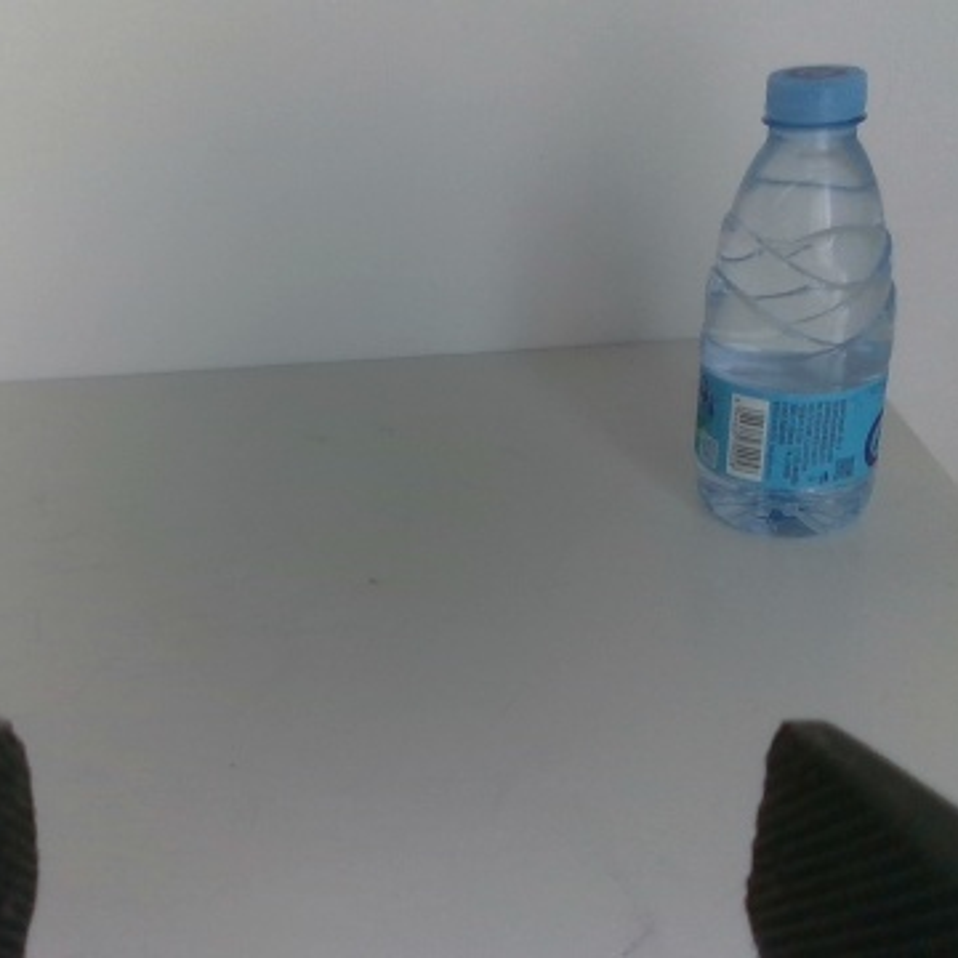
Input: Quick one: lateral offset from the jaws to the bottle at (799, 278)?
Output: Right by 0.148 metres.
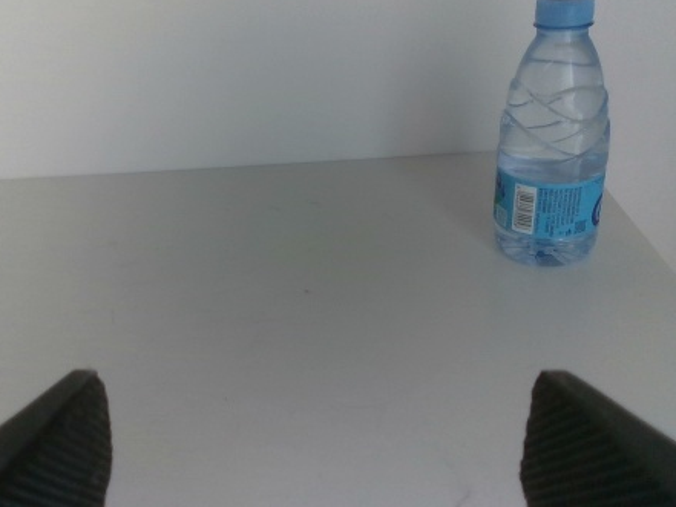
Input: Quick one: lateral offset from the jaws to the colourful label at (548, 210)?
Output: Right by 0.153 metres.
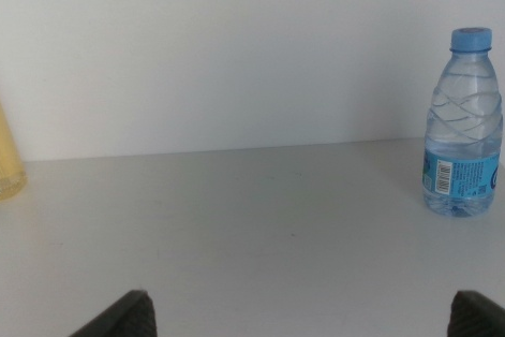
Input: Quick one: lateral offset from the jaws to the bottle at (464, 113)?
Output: Right by 0.149 metres.
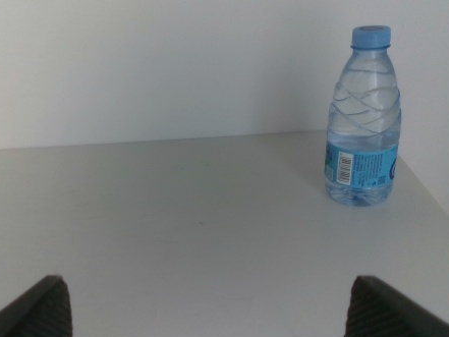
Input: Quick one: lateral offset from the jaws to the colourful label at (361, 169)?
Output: Right by 0.153 metres.
